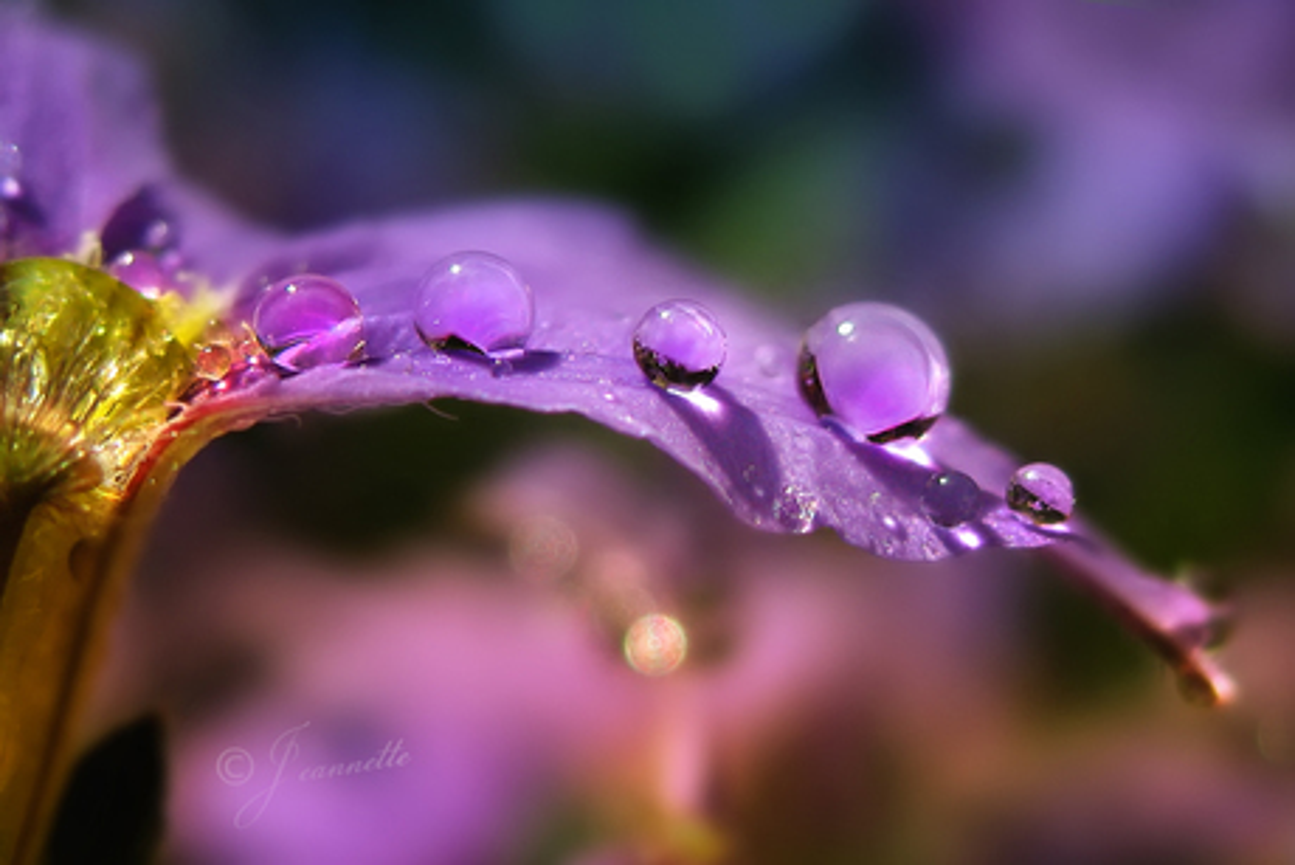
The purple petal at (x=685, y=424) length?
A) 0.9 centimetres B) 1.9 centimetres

B

